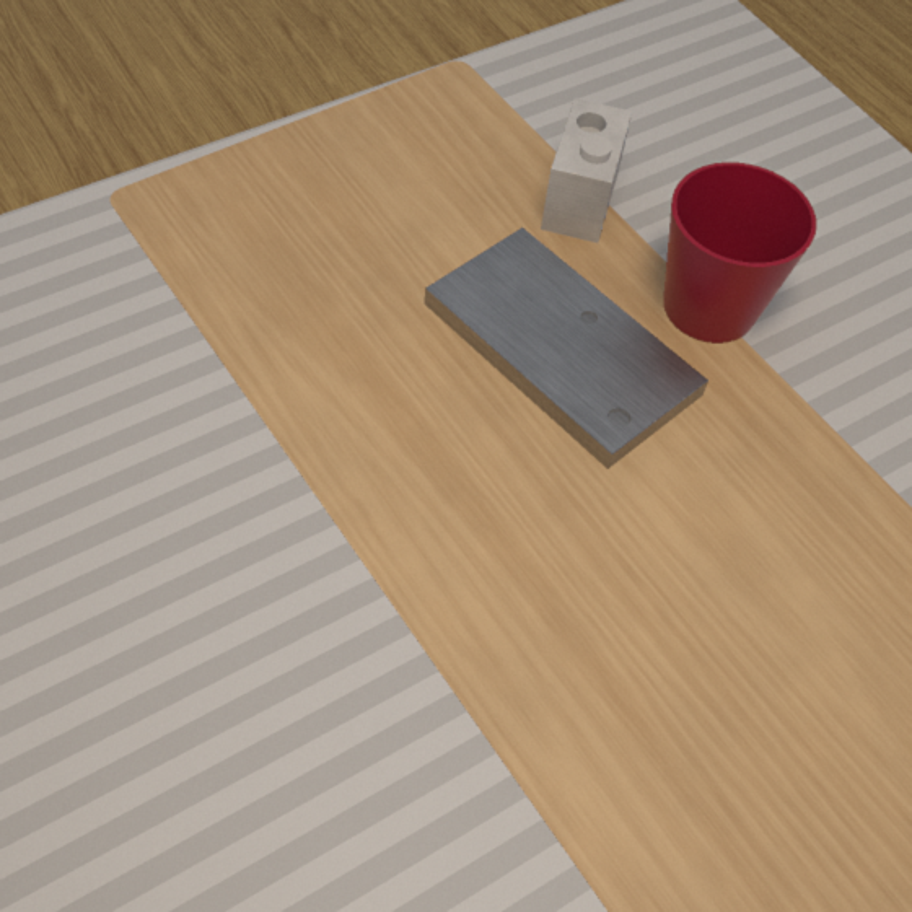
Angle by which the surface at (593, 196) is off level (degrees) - 90 degrees
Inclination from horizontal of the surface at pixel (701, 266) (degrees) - 81 degrees
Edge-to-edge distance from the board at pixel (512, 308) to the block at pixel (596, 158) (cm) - 2.1cm
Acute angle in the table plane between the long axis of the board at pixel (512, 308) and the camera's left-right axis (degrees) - 48 degrees
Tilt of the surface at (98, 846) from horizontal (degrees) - 0 degrees
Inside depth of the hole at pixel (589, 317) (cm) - 0.3cm
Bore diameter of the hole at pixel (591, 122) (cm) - 2.1cm
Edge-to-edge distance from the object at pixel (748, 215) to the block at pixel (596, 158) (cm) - 5.0cm
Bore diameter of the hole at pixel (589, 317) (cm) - 1.1cm
